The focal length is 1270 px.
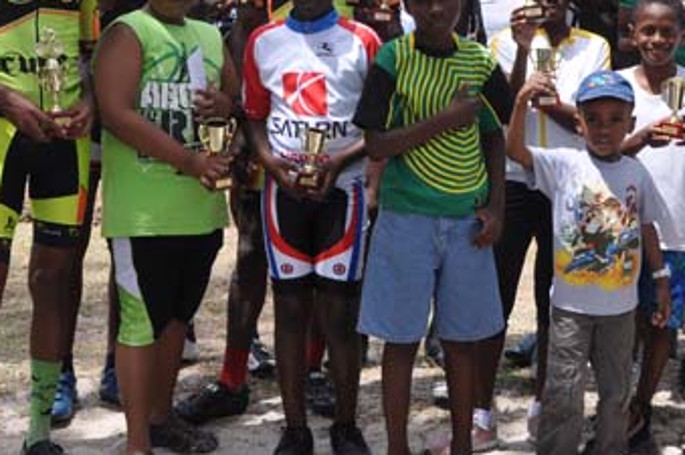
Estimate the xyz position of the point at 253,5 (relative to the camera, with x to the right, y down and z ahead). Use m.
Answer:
(-0.39, -0.98, 5.64)

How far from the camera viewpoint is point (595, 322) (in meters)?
5.02

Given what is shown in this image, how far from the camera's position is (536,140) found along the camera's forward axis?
546 centimetres

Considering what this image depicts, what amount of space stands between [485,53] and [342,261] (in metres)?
1.02

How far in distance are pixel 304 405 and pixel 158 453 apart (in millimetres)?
681

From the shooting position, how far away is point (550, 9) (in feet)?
17.0

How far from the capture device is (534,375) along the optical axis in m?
6.57

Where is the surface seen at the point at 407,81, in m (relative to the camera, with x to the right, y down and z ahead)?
(0.25, -0.57, 4.92)

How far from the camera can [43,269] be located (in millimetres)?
5220

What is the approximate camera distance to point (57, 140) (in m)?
5.13

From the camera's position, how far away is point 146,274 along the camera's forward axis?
504cm

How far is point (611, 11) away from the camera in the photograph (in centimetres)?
597

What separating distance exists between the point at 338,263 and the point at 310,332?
0.93 metres

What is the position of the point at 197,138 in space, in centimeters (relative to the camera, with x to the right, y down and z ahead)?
(-56, -35, 502)

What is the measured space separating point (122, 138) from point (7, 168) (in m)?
0.49

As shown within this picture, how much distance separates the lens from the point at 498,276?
17.7 feet

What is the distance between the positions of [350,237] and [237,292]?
1027 mm

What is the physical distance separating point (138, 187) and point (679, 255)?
2292 mm
